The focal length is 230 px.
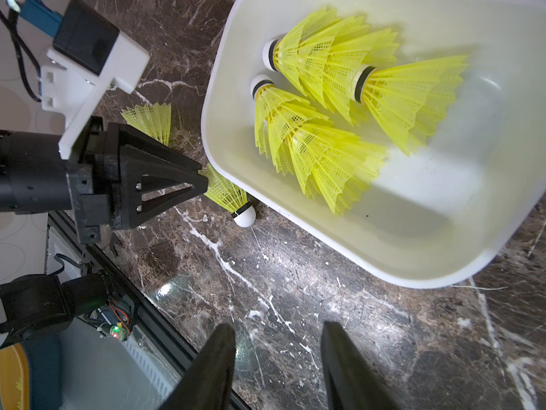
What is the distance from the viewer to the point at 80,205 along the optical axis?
0.541 ft

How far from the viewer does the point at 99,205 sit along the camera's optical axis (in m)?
0.171

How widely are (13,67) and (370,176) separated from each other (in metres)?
0.701

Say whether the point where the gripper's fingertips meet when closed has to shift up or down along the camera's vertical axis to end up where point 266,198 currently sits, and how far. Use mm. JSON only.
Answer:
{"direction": "up", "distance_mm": 55}

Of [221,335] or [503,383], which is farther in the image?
[503,383]

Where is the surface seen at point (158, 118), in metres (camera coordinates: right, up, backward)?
(-0.155, 0.110, -0.315)

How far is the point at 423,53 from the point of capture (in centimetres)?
16.6

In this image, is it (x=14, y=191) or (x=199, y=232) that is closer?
(x=14, y=191)

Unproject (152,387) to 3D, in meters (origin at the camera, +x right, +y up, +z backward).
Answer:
(-0.218, -0.307, -0.420)

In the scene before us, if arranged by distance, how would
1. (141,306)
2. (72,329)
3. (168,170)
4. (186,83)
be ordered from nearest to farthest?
1. (168,170)
2. (186,83)
3. (141,306)
4. (72,329)

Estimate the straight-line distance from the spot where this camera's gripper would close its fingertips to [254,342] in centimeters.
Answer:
23.7

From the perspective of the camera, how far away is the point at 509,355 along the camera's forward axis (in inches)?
6.84

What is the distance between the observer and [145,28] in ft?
1.192

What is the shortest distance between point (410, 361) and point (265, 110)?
0.835ft

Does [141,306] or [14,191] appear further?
[141,306]

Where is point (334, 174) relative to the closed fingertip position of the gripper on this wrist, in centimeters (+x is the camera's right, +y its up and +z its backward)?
(4.4, 7.2, -7.8)

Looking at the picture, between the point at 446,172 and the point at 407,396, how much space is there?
0.195 m

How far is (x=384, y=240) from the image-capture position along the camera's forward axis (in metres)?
0.202

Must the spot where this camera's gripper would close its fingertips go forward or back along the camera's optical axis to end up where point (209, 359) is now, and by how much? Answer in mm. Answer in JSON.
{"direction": "back", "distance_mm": 22}

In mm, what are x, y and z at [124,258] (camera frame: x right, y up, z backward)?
(-283, -95, -445)

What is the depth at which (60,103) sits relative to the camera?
163mm

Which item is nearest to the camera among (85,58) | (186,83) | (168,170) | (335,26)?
(85,58)

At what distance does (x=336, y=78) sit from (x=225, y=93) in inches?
4.39

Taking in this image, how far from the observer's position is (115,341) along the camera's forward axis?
47.5 centimetres

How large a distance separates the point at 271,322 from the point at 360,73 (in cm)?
26.2

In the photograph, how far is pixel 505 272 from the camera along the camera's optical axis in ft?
0.562

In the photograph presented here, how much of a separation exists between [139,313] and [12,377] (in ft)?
1.528
